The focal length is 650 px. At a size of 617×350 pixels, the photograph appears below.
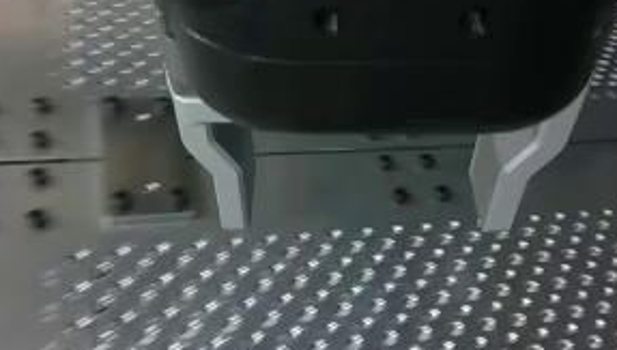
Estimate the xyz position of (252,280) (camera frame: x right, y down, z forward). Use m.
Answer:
(-0.030, 0.056, 0.348)

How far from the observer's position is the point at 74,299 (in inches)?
12.60

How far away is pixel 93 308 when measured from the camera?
1.045 feet

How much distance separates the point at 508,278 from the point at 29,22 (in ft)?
1.196

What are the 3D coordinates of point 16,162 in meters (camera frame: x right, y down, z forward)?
(-0.165, -0.007, 0.373)

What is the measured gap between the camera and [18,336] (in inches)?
11.87

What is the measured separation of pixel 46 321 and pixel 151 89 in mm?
183

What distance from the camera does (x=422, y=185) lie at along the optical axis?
0.428 meters

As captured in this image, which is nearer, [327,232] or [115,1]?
[327,232]

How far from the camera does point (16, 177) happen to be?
0.365 meters

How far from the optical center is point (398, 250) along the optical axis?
0.384 metres

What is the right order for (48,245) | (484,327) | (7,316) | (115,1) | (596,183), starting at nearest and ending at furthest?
(7,316) < (48,245) < (484,327) < (596,183) < (115,1)

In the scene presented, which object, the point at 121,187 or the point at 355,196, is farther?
the point at 355,196

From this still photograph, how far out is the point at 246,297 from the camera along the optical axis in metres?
0.340

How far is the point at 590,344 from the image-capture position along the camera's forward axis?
36.4 cm

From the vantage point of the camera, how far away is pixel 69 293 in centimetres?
32.2

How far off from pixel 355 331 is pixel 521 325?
99 mm

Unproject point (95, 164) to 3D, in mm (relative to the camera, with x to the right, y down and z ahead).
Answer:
(-124, -6, 383)

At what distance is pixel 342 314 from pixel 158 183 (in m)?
0.129

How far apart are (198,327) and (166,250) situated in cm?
5.1

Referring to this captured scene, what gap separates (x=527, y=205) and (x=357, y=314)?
159 mm

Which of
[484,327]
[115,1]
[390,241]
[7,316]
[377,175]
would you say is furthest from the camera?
[115,1]

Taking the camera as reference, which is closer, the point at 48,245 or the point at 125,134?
the point at 48,245
